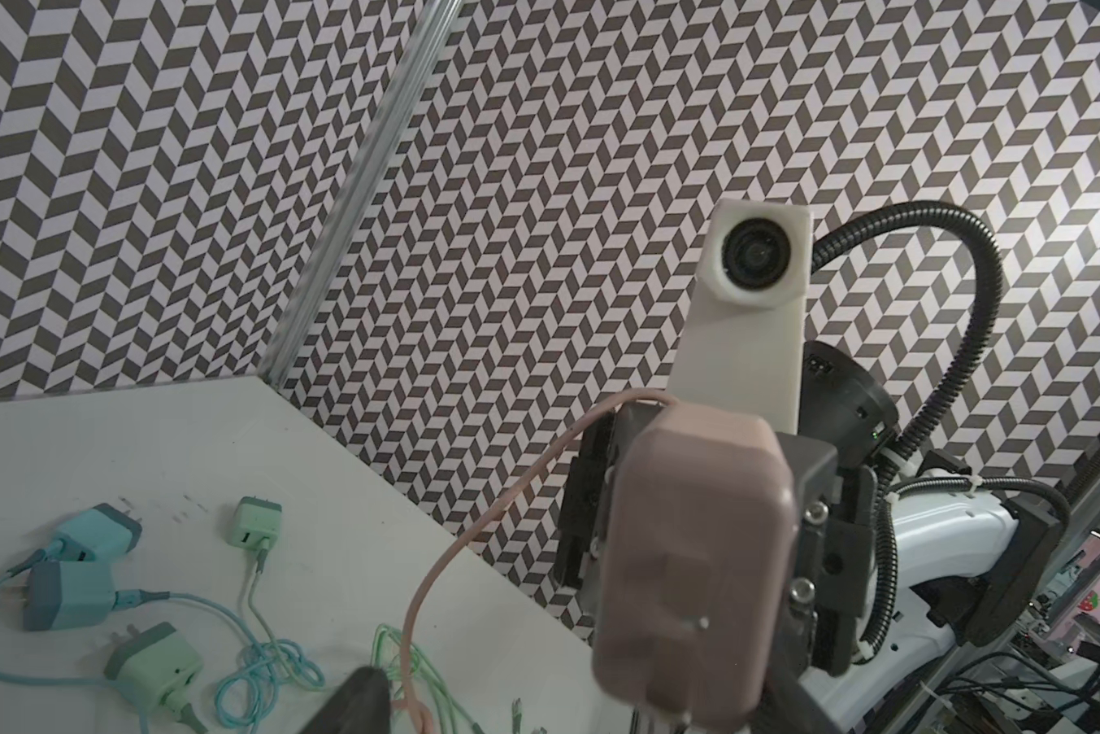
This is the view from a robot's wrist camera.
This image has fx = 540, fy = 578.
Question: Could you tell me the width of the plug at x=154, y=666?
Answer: 5.3 cm

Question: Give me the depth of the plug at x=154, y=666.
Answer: 38.9 cm

